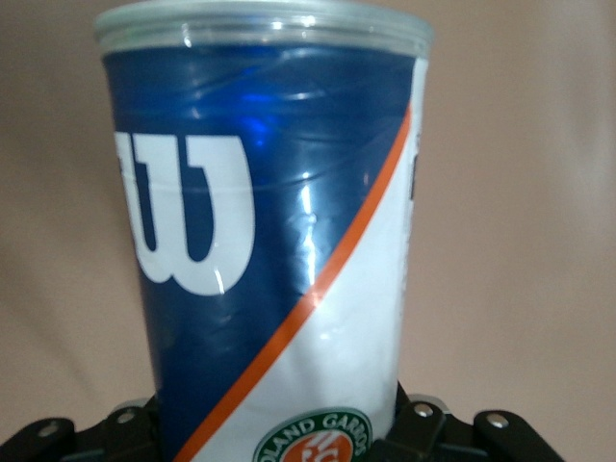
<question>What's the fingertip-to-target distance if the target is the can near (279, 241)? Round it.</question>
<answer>0.10 meters</answer>
